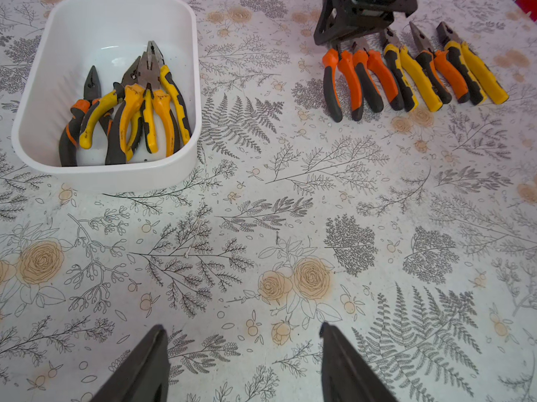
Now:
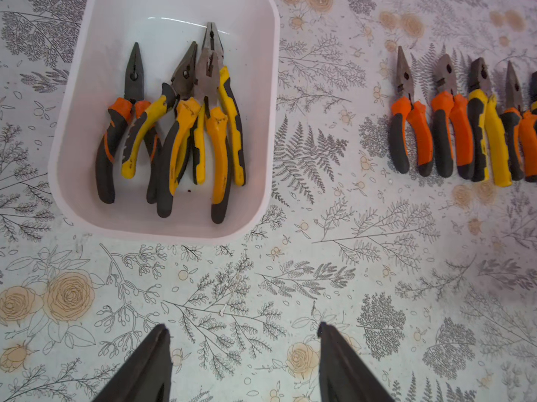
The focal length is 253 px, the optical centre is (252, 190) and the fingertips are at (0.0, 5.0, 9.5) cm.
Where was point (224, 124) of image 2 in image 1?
[167, 100]
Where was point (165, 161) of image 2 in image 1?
[115, 127]
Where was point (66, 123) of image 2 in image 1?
[23, 114]
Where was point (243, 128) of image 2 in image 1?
[185, 103]
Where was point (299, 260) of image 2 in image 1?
[256, 199]
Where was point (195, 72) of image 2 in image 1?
[138, 69]
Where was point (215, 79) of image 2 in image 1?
[156, 72]
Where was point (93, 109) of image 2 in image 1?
[60, 112]
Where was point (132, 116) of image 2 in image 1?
[90, 110]
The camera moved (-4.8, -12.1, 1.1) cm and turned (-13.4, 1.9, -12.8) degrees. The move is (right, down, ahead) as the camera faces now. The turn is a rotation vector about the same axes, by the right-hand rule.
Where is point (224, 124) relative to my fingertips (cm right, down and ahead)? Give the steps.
In image 1: (167, 100)
Lens distortion: small
Corrected for the turn = (167, 100) rotated by (13.4, -1.9, 12.8) degrees = (178, 3)
Disparity in y = 3 - 124 = -121 px
Pixels from centre = 3 - 190 = -187 px
Depth = (focal length · move down - pixels from centre · move ahead) / disparity = (253 · (-12.1) - (-187) · 1.1) / (-121) = (-3061.3 - (-205.7)) / (-121) = -2855.6 / (-121) = 23.6 cm
Right of the camera ≈ -2.5 cm
Down from the camera ≈ -5.7 cm
Offset = (right, down, depth) - fingertips = (-2.5, -5.7, 23.6) - (0.0, 5.0, 9.5) = (-2.5, -10.7, 14.1) cm
Would closing now pinch that exact spot? no
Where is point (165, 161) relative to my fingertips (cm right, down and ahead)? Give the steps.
In image 1: (115, 127)
Lens distortion: small
Corrected for the turn = (115, 127) rotated by (13.4, -1.9, 12.8) degrees = (115, 22)
Disparity in y = 22 - 161 = -139 px
Pixels from centre = 22 - 190 = -168 px
Depth = (focal length · move down - pixels from centre · move ahead) / disparity = (253 · (-12.1) - (-168) · 1.1) / (-139) = (-3061.3 - (-184.8)) / (-139) = -2876.5 / (-139) = 20.7 cm
Right of the camera ≈ -7.1 cm
Down from the camera ≈ -2.2 cm
Offset = (right, down, depth) - fingertips = (-7.1, -2.2, 20.7) - (0.0, 5.0, 9.5) = (-7.1, -7.2, 11.2) cm
Would closing now pinch that exact spot? no
